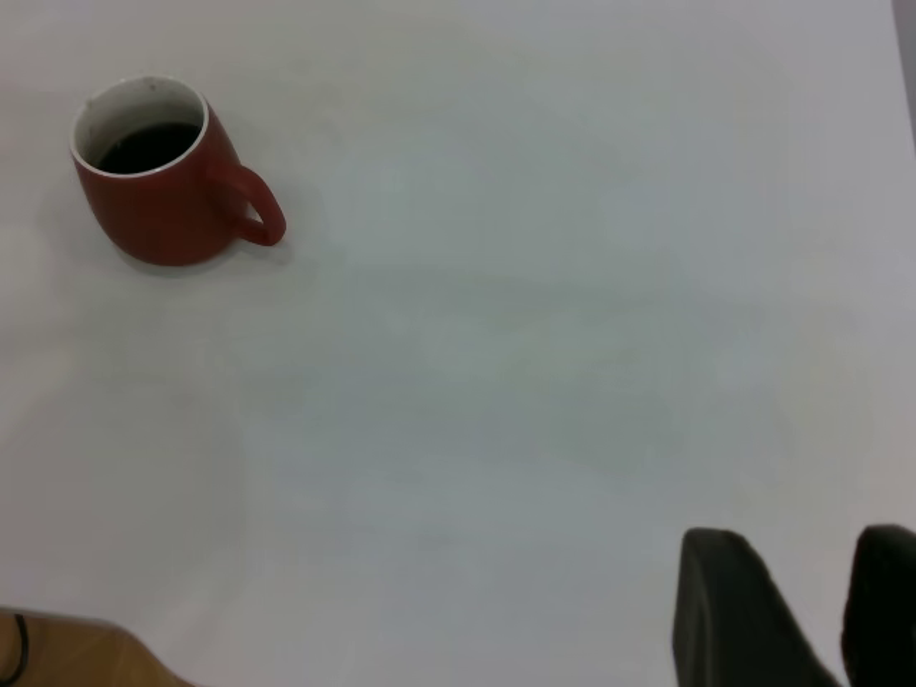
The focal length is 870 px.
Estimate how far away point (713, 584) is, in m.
0.10
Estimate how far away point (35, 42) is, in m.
0.67
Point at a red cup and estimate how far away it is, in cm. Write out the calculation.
Pixel: (165, 215)
Opposite edges: (103, 228), (228, 139)
Apparent size = sqrt((228 - 103)^2 + (228 - 139)^2) = 153 px
True size ≈ 9.5 cm
Depth = focal length * true size / apparent size = 870 * 9.5 / 153 = 54.0 cm
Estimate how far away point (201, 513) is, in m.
0.49
